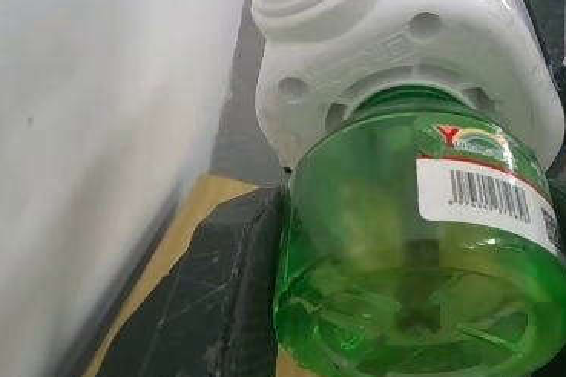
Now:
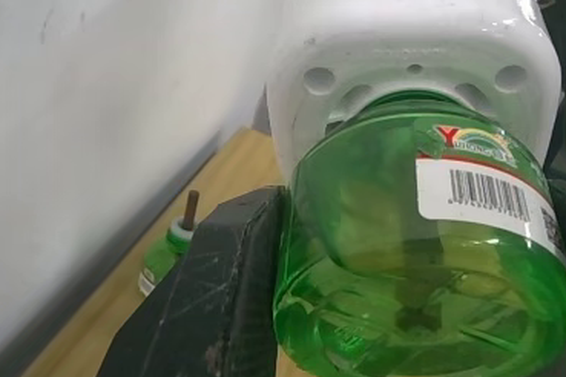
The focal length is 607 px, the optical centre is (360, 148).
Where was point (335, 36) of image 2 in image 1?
moved
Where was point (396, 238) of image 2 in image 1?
on the gripper
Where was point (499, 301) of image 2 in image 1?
on the gripper
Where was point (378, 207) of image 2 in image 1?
on the gripper
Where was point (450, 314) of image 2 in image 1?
on the gripper
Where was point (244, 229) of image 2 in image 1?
on the gripper
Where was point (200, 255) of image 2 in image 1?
on the gripper
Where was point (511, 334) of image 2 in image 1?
on the gripper
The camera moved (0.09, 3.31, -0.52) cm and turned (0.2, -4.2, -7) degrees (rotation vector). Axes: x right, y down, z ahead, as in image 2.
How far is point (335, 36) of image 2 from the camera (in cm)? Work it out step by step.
Same point in image 1: it moved, so can't triangulate
Estimated depth ≈ 9.7 cm
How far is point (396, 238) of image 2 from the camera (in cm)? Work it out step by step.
Same point in image 1: it moves with the camera, so can't triangulate
Estimated depth ≈ 7.1 cm
